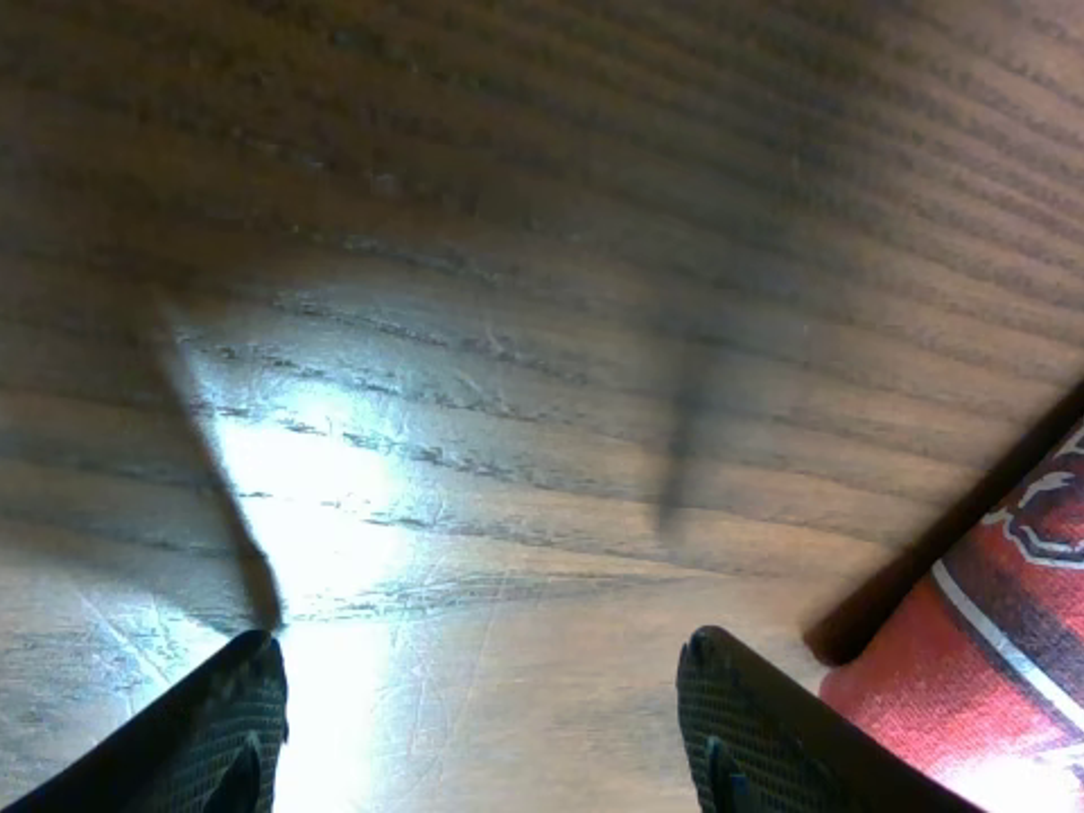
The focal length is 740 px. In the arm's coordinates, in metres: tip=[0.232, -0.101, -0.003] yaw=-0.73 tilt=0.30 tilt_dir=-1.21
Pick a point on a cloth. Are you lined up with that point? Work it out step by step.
Cloth: pixel (1024, 680)
Going straight down, the gripper lands at: (458, 604)
Gap right in the image: about 0.089 m
Gap up in the image: about -0.020 m
Image right, in the arm's axes = (cos(yaw), sin(yaw)) = (cos(-0.73), sin(-0.73)) = (0.745, -0.667)
Image up, in the arm's axes = (-sin(yaw), cos(yaw)) = (0.667, 0.745)
Move = gap right * image right + gap up * image up = 0.089 * (0.745, -0.667) + (-0.020) * (0.667, 0.745) = (0.053, -0.074) m
Target = tip + move = (0.232, -0.101) + (0.053, -0.074) = (0.285, -0.175) m
Distance to move = sqrt(0.053^2 + (-0.074)^2) = 0.091 m
Lined up (within 0.02 m)? 0.091 >= 0.02, so no
